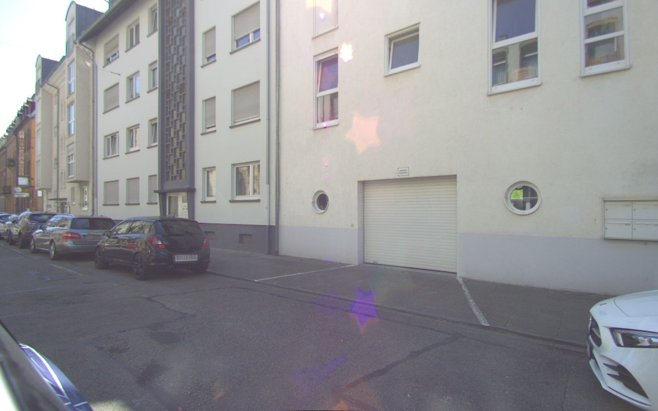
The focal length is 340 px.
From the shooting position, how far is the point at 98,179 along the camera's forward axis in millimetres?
21859

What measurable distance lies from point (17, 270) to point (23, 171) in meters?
39.3

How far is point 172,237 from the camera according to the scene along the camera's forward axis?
8.06 meters

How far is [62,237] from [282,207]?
6786 mm

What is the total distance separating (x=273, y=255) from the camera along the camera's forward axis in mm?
11213

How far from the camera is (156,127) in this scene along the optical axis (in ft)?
58.5

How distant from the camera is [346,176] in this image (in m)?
9.66

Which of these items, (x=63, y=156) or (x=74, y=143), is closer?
(x=74, y=143)

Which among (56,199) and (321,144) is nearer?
(321,144)

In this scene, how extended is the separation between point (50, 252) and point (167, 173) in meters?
6.18

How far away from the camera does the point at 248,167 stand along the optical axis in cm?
1312

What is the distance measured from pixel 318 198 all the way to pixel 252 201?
113 inches

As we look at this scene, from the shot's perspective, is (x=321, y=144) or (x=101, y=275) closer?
(x=101, y=275)

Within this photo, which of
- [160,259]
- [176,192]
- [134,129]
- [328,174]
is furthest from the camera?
[134,129]

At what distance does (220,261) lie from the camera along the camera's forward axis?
410 inches

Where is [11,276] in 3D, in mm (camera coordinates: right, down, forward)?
(-7198, 1623, 7887)

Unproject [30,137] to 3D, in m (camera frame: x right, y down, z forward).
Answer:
(-34.08, -7.60, 39.73)

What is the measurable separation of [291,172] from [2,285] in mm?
7313

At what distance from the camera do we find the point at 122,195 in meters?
19.4

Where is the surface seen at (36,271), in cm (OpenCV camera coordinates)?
(-727, 166, 865)

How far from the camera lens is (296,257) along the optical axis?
1081cm

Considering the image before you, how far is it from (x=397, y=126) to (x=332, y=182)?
96.5 inches

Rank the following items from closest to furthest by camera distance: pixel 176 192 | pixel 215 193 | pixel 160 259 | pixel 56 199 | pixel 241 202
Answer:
pixel 160 259 < pixel 241 202 < pixel 215 193 < pixel 176 192 < pixel 56 199
